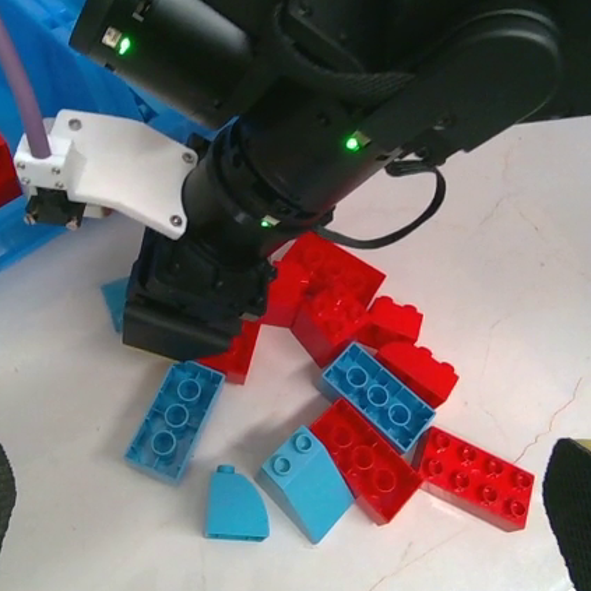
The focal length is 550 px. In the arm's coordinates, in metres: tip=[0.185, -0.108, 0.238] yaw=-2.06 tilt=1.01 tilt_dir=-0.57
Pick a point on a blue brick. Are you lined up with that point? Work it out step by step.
Blue brick: pixel (355, 377)
Going straight down, the gripper lands at: (222, 561)
Gap right in the image ≈ 0.077 m
Gap up in the image ≈ 0.099 m
Image right, in the arm's axes = (cos(yaw), sin(yaw)) = (cos(-2.06), sin(-2.06)) = (-0.470, -0.883)
Image up, in the arm's axes = (-sin(yaw), cos(yaw)) = (0.883, -0.470)
Move = gap right · image right + gap up · image up = 0.077 · (-0.470, -0.883) + 0.099 · (0.883, -0.470) = (0.051, -0.115) m
Goal = tip + move = (0.185, -0.108) + (0.051, -0.115) = (0.236, -0.223) m
Length of the move = √(0.051² + (-0.115)²) = 0.126 m
Lined up (within 0.02 m)? 0.126 ≥ 0.02, so no
